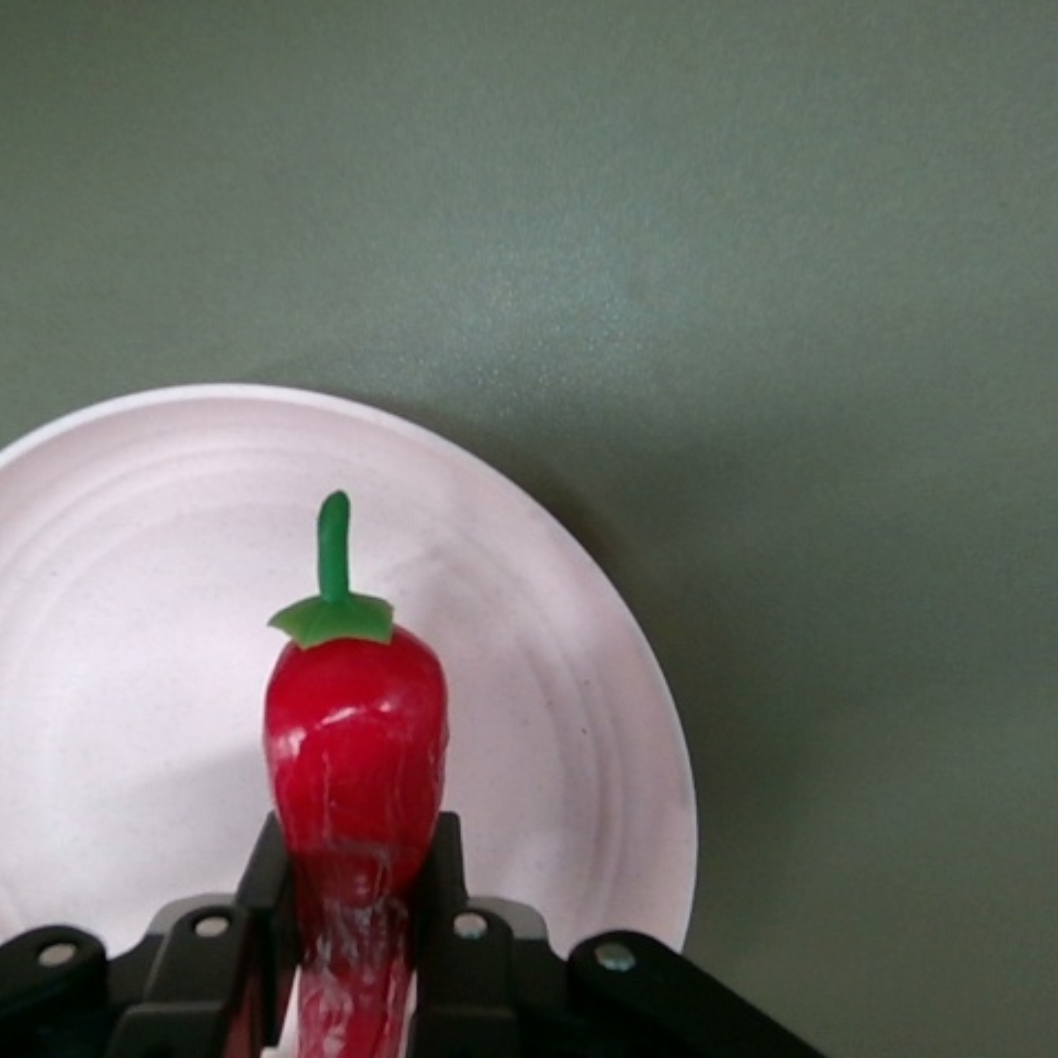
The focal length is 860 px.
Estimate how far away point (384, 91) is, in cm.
19.0
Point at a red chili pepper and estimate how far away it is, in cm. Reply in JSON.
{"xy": [355, 695], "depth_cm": 13.0}
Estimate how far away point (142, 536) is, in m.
0.20
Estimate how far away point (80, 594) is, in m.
0.21
